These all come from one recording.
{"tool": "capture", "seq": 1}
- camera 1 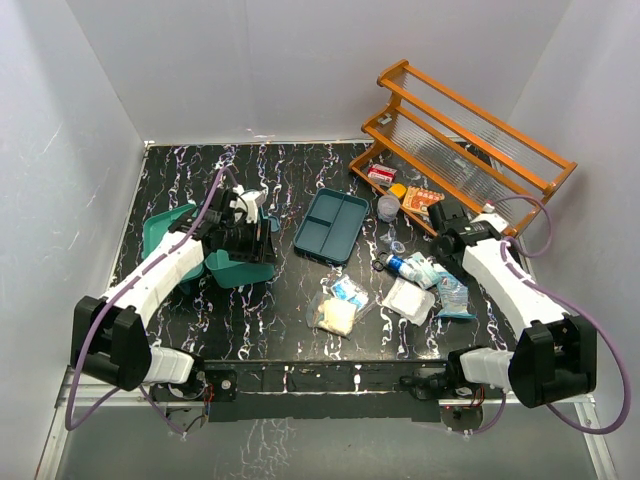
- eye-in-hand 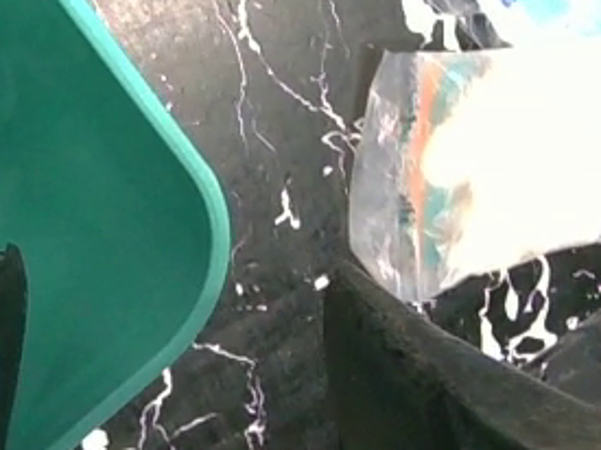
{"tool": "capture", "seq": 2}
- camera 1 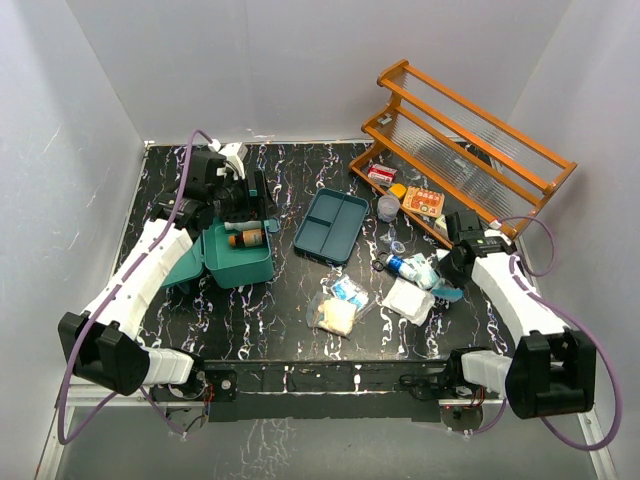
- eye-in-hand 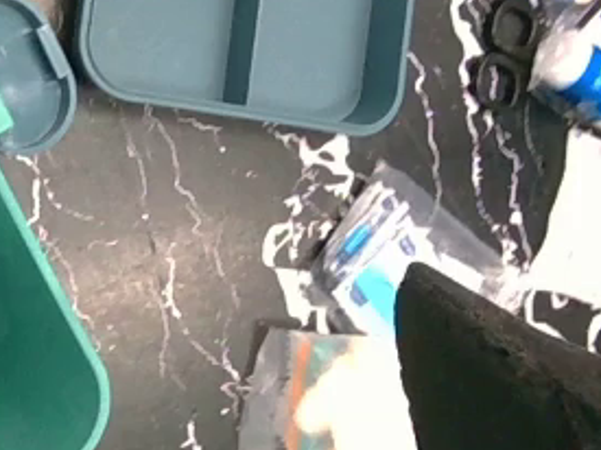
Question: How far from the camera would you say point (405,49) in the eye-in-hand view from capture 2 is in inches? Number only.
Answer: 15.8

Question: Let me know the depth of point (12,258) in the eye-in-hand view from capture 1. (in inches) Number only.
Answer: 5.4

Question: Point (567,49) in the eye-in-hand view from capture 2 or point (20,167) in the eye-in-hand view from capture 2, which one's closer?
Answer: point (20,167) in the eye-in-hand view from capture 2

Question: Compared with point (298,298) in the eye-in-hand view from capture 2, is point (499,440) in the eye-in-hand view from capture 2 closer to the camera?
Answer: Yes.

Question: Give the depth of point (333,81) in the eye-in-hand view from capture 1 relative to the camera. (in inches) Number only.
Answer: 11.2

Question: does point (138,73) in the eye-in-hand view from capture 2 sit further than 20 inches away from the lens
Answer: No.

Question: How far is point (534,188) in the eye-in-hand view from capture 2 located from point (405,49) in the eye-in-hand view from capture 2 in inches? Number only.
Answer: 5.3

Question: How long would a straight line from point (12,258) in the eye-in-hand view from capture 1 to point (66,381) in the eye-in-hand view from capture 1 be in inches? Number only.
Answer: 0.9

